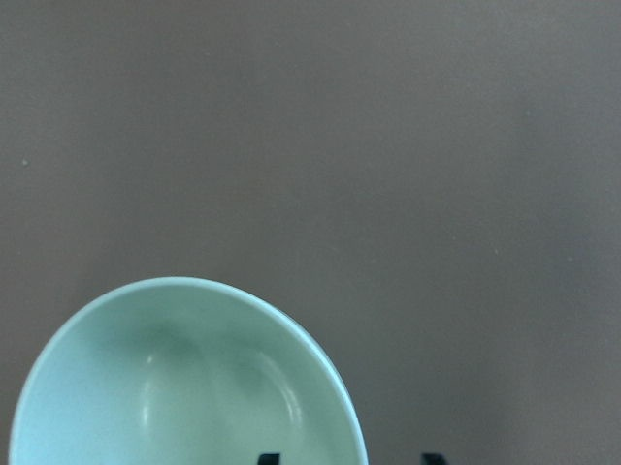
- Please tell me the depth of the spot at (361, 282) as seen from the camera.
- 20.3cm
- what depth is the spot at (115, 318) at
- 18.1cm
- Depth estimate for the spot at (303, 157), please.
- 21.4cm
